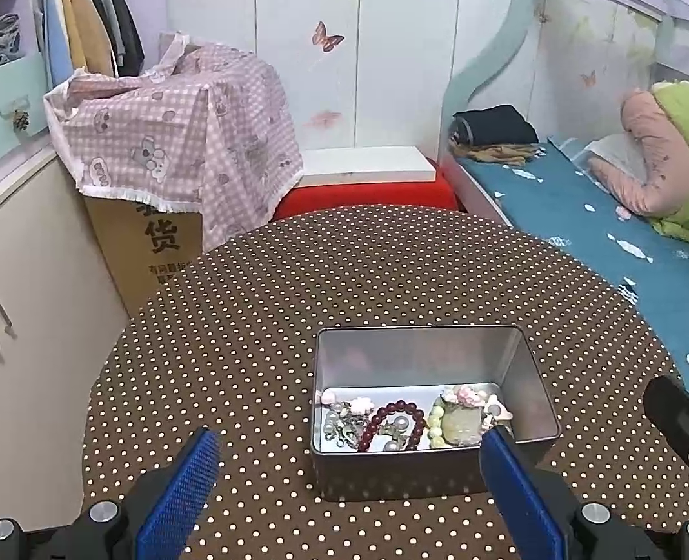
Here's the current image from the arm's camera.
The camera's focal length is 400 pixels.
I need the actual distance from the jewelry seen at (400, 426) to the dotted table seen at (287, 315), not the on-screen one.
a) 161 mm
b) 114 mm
a
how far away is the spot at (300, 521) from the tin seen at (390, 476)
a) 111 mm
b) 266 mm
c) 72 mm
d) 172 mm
c
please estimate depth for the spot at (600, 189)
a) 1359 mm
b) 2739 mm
a
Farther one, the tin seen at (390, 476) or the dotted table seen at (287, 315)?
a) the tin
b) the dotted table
b
